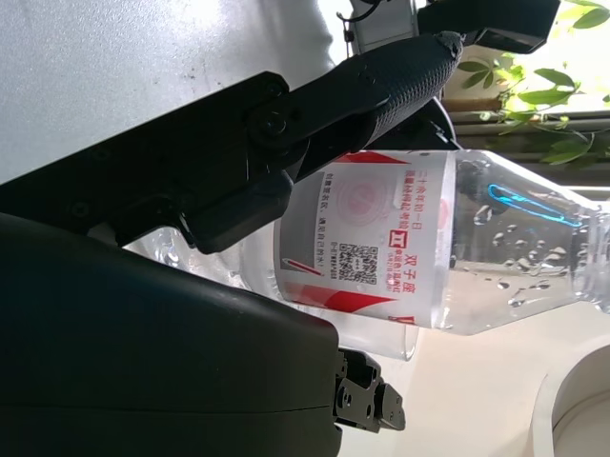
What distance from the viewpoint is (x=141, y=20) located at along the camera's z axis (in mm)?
139

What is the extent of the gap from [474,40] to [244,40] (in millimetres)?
158

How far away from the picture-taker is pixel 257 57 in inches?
8.03

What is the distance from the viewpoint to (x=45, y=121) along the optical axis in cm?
11.2

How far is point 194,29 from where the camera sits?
0.534 ft

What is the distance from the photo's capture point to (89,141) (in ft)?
0.408

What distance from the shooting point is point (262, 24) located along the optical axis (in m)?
0.206

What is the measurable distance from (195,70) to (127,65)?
0.116 feet

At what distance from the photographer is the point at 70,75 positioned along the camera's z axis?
0.386ft

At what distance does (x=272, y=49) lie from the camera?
0.216 m

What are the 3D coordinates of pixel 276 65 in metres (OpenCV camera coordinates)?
(-0.021, -0.097, 0.221)

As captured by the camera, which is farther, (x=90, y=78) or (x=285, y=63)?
(x=285, y=63)

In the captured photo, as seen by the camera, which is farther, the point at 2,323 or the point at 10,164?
the point at 10,164

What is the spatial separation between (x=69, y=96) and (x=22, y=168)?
0.090 ft

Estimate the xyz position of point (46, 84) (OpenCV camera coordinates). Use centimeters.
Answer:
(-8.0, -4.4, 11.2)

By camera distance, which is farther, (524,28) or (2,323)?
(524,28)

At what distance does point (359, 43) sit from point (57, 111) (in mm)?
214
